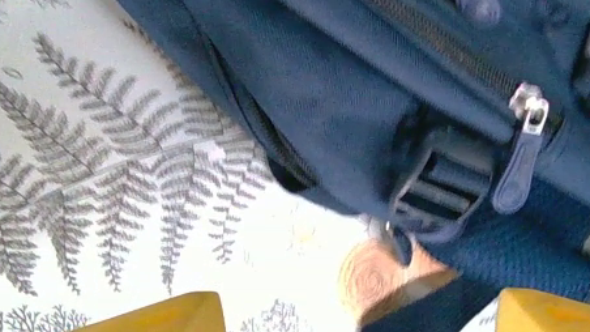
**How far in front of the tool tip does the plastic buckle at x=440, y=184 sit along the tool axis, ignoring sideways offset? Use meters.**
0.076 m

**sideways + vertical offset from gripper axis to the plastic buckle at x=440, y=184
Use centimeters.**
Right: 2.7 cm / down: 2.0 cm

